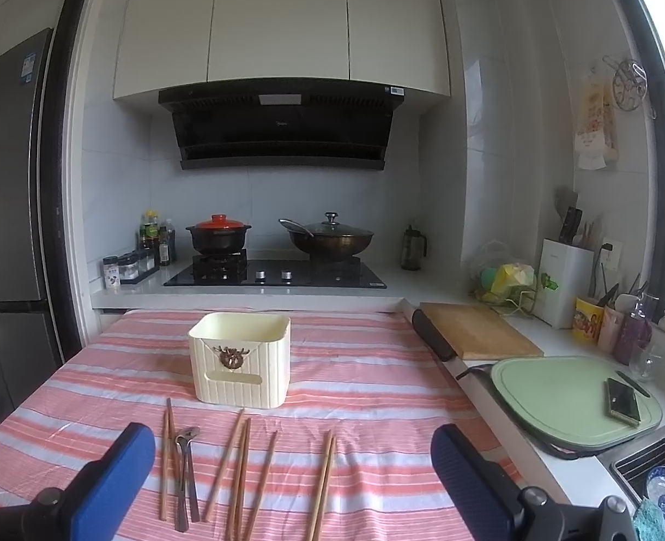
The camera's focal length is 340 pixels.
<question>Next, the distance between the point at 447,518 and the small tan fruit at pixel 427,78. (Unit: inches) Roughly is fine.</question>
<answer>not in the image</answer>
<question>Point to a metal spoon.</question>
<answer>187,474</answer>
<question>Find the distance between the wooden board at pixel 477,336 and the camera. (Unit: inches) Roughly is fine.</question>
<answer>about 27 inches</answer>
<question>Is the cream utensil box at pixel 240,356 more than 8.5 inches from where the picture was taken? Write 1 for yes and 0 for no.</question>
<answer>1</answer>
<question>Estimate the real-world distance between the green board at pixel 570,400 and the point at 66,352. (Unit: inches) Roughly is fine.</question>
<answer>about 55 inches</answer>
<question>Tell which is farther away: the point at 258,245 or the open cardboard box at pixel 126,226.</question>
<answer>no open cardboard box in view</answer>
